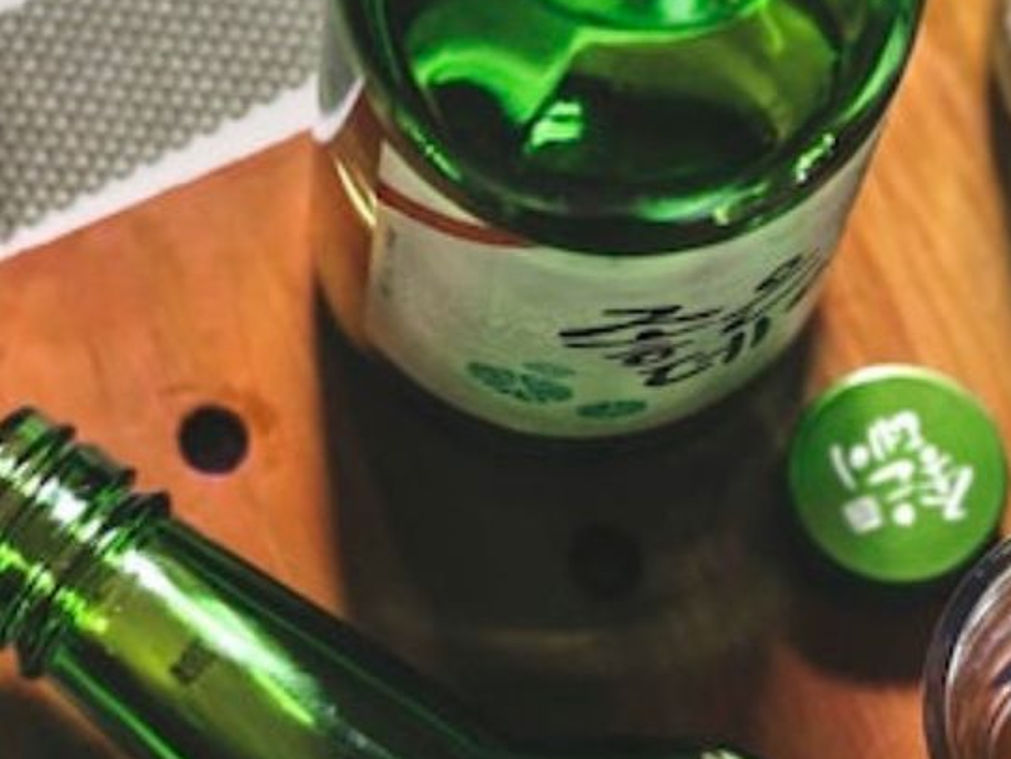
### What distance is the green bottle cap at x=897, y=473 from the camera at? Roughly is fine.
Approximately 22 inches.

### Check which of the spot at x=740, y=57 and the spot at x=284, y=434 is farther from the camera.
That's the spot at x=284, y=434.

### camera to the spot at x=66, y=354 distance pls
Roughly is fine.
It's about 23 inches away.

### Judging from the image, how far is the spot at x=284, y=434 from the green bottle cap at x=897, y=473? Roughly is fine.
Approximately 3 inches.

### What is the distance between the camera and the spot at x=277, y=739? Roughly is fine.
It's 21 inches away.

